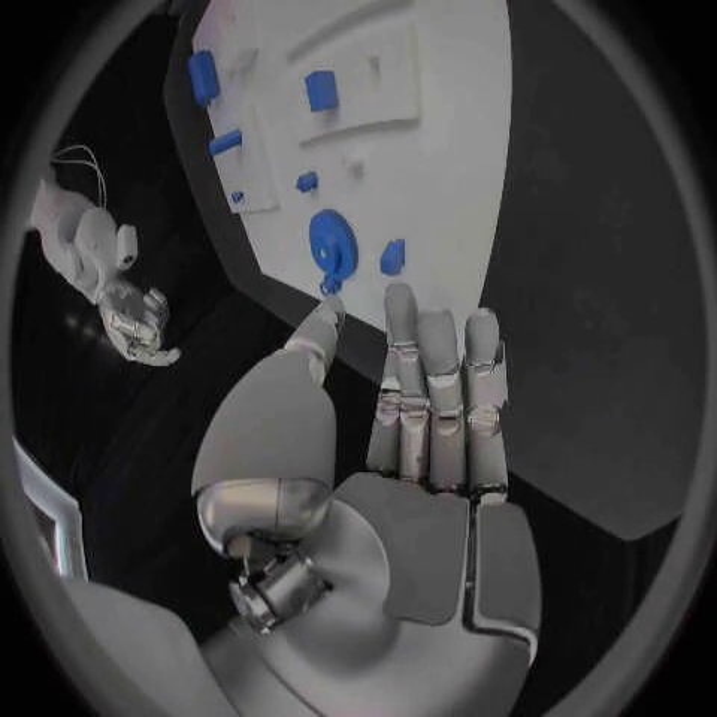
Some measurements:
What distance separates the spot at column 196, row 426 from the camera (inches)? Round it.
24 inches
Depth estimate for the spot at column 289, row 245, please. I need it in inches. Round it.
9 inches
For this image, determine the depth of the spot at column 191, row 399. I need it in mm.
660 millimetres
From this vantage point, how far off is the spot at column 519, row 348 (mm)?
130 millimetres
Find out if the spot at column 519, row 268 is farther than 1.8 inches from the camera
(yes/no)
yes
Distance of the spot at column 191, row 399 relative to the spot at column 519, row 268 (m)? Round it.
1.00 metres
